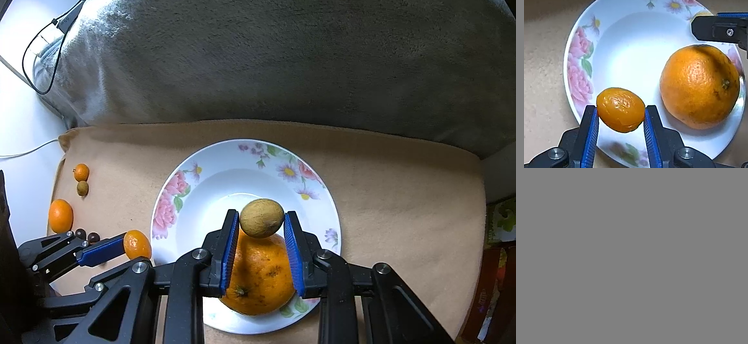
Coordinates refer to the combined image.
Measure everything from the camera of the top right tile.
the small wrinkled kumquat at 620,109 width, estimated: 2.7 cm
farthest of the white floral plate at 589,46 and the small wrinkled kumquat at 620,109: the white floral plate
